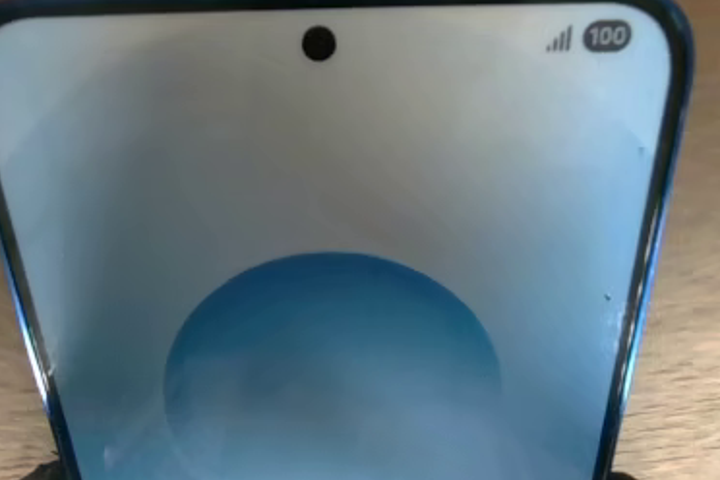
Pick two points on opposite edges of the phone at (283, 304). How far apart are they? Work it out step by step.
Real size ≈ 7.3 cm
Edges: (18, 304), (643, 304)
Size in the image = 643 − 18 = 625 px
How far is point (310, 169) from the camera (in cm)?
6.6
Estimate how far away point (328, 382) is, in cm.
7.7
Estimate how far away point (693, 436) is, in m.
0.14
